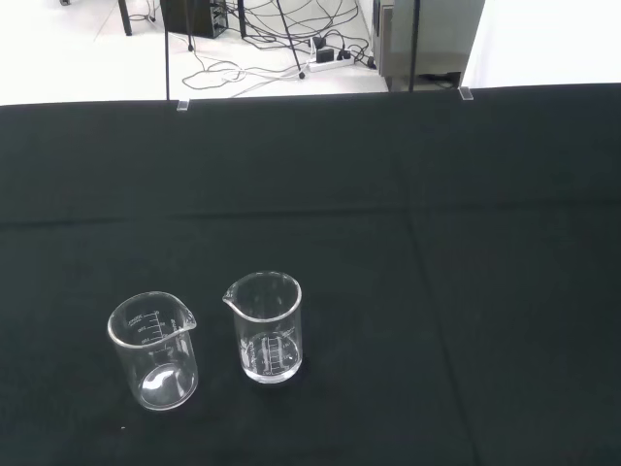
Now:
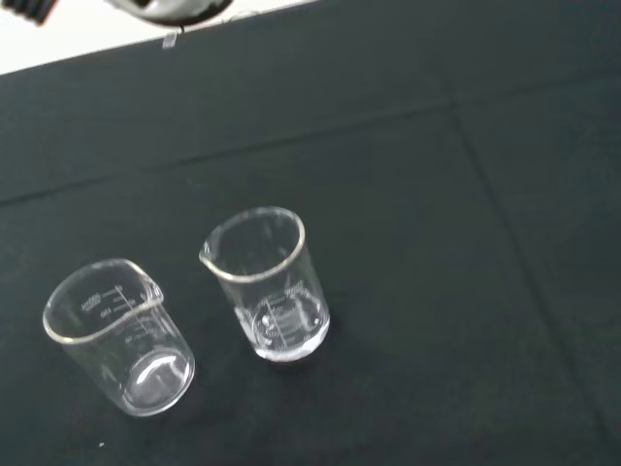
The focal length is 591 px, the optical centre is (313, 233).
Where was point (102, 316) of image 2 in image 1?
[138, 331]
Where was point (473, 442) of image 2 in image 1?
[392, 456]
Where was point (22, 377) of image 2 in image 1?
[57, 368]
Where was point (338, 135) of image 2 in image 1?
[319, 217]
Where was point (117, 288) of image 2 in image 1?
[155, 313]
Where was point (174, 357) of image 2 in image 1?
[182, 370]
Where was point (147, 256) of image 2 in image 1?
[162, 288]
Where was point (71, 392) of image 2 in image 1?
[98, 385]
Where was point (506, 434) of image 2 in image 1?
[415, 453]
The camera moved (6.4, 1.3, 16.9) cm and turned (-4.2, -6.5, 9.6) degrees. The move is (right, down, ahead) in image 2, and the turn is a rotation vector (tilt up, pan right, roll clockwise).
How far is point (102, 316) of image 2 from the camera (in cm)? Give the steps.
In image 1: (138, 331)
Lens distortion: small
Corrected for the turn = (138, 331) rotated by (4.2, 6.5, -9.6) degrees = (224, 306)
Disparity in x = 224 - 102 = 122 px
Pixels from centre = 224 - 313 = -89 px
Depth = (focal length × move right - pixels from centre × move ahead) / disparity = (591 × 6.4 - (-89) × 16.9) / 122 = (3782.4 - (-1504.1)) / 122 = 5286.5 / 122 = 43.3 cm
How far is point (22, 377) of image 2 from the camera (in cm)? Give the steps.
In image 1: (57, 368)
Lens distortion: small
Corrected for the turn = (57, 368) rotated by (4.2, 6.5, -9.6) degrees = (157, 352)
Disparity in x = 157 - 22 = 135 px
Pixels from centre = 157 - 313 = -156 px
Depth = (focal length × move right - pixels from centre × move ahead) / disparity = (591 × 6.4 - (-156) × 16.9) / 135 = (3782.4 - (-2636.4)) / 135 = 6418.8 / 135 = 47.5 cm
